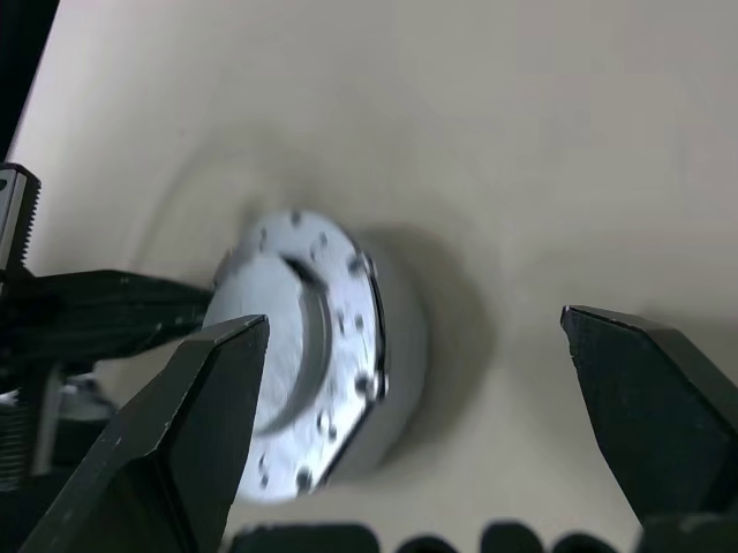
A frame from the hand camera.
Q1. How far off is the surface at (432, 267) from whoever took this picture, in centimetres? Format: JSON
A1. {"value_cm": 15.7}

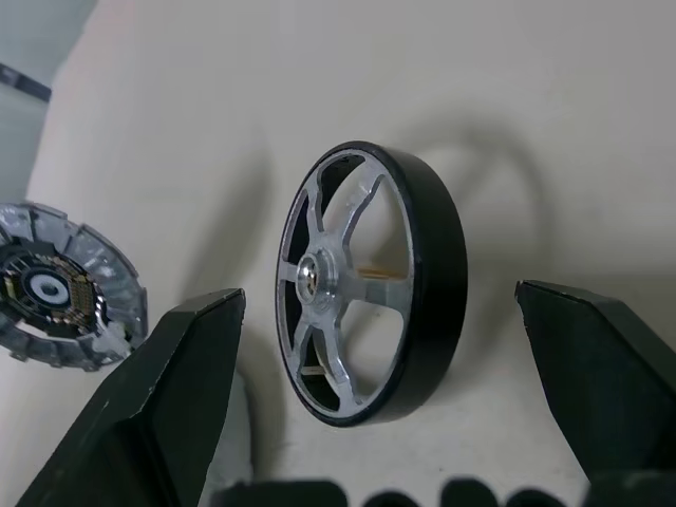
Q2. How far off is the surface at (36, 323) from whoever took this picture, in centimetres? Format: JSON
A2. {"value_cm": 19.3}

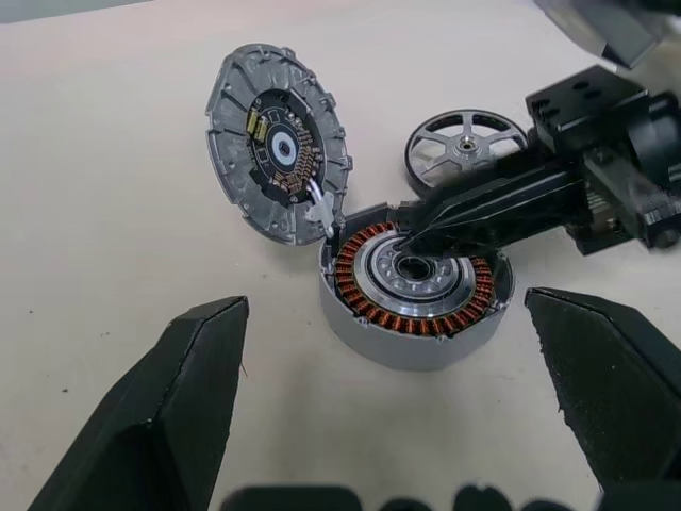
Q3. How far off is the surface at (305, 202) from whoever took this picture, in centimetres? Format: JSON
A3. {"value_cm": 18.3}

